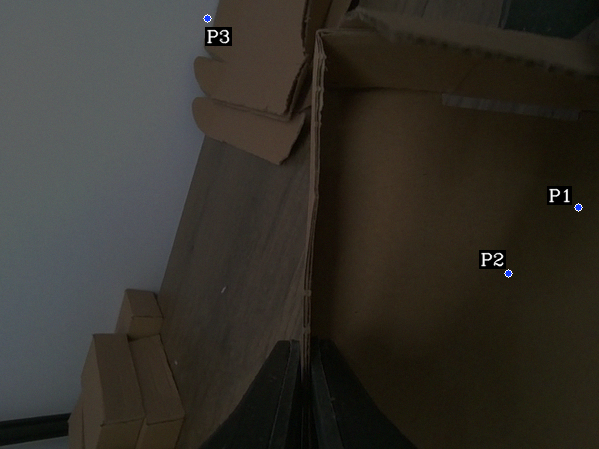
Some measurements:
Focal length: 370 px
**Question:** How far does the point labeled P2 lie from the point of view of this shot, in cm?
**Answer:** 11.5cm

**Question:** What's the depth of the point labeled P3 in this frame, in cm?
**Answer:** 59.5cm

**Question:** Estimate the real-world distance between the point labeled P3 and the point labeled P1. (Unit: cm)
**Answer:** 63.4cm

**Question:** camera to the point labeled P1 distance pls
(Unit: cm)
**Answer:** 11.7cm

